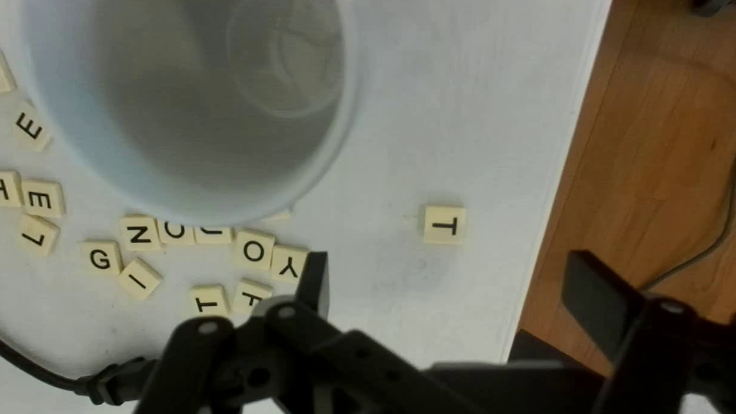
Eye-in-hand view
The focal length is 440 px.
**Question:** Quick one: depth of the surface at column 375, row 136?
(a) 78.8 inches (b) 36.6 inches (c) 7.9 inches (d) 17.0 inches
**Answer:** c

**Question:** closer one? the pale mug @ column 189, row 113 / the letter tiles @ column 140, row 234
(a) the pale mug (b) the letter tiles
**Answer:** a

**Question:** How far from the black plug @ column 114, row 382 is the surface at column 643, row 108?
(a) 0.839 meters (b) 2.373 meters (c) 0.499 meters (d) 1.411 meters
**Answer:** a

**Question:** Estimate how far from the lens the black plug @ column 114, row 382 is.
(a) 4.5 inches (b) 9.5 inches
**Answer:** b

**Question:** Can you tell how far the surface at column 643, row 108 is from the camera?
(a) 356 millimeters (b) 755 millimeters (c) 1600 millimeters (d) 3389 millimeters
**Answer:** b

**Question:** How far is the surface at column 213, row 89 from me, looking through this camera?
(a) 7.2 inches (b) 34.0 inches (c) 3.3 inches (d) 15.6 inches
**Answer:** a

